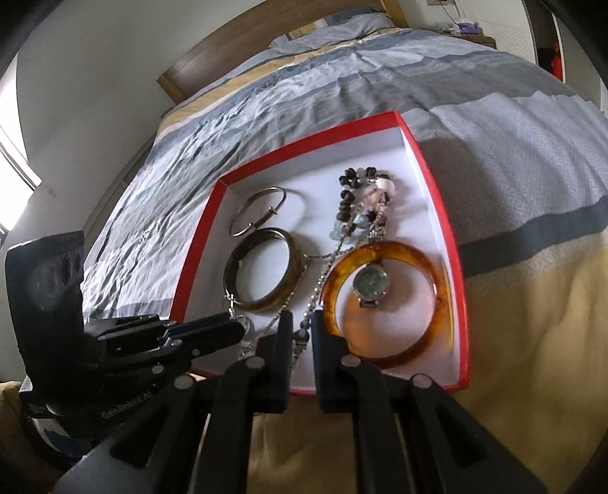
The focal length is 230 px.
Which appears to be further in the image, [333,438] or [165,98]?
[165,98]

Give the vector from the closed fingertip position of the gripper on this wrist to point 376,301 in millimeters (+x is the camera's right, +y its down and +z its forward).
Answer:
(44, -9, 2)

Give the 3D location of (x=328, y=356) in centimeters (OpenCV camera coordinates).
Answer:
(1.1, 3.9, 8.4)

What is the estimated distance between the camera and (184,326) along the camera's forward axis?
13.1 cm

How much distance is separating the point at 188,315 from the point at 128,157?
6.809 ft

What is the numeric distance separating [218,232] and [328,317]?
154mm

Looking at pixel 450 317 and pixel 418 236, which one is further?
pixel 418 236

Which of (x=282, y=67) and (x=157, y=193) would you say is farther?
(x=282, y=67)

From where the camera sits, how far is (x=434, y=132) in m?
0.178

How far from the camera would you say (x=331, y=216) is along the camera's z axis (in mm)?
187

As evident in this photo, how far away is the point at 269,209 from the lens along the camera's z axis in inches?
8.83

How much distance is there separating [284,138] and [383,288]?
0.886 ft

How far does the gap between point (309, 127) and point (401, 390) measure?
32.0 cm

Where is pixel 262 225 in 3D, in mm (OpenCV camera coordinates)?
(-38, -29, 223)

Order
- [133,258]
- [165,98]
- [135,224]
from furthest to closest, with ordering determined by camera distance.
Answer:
1. [165,98]
2. [135,224]
3. [133,258]

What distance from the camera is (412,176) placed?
0.165 metres

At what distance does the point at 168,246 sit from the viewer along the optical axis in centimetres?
30.9

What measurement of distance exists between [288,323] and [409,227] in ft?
0.339

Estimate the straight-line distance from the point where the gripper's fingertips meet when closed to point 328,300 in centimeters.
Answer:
2.1

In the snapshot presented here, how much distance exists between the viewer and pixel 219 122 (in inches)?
25.10

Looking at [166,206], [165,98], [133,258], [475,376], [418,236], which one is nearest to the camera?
[475,376]

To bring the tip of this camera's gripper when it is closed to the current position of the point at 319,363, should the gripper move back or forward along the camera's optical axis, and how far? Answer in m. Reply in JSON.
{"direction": "back", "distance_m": 0.048}

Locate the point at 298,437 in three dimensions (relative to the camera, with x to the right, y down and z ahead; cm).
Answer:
(-0.1, 10.9, 10.8)

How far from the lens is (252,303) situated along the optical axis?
0.170 m

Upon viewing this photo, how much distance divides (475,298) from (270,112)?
496 mm

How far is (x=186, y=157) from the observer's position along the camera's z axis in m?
0.563

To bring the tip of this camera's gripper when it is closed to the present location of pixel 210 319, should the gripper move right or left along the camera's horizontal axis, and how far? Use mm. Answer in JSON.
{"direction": "left", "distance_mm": 63}
